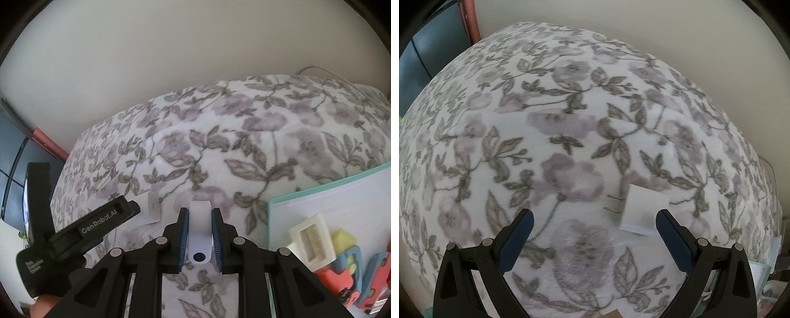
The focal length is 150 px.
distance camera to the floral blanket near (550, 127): 15.6 centimeters
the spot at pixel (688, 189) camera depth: 15.7 centimeters
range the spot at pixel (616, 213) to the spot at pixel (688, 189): 9.8 centimeters
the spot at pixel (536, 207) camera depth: 13.6 centimeters
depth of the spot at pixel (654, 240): 13.6 centimeters
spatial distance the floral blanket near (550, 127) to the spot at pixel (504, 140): 6.0 centimeters
